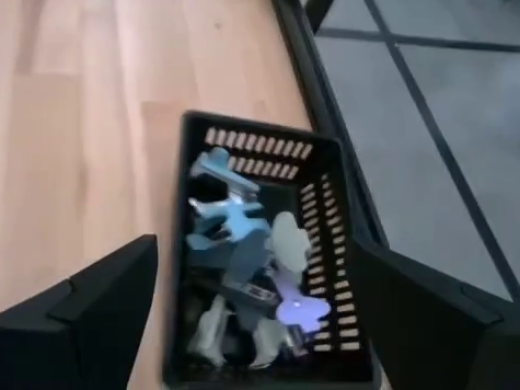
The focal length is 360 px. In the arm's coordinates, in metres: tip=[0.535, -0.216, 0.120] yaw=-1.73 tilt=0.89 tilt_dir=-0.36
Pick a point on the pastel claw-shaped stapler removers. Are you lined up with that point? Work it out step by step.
Pastel claw-shaped stapler removers: at (234, 219)
Where the gripper would land if lowered straight down: (191, 318)
Error right in the image: about 0.018 m
Error up in the image: about 0.052 m
Image right, in the arm's axes = (cos(yaw), sin(yaw)) = (cos(-1.73), sin(-1.73)) = (-0.159, -0.987)
Image up, in the arm's axes = (-sin(yaw), cos(yaw)) = (0.987, -0.159)
Move = error right * image right + error up * image up = 0.018 * (-0.159, -0.987) + 0.052 * (0.987, -0.159) = (0.048, -0.026) m
Target = tip + move = (0.535, -0.216) + (0.048, -0.026) = (0.583, -0.242) m
Distance to move = sqrt(0.048^2 + (-0.026)^2) = 0.055 m
Lined up (within 0.02 m)? 0.055 >= 0.02, so no
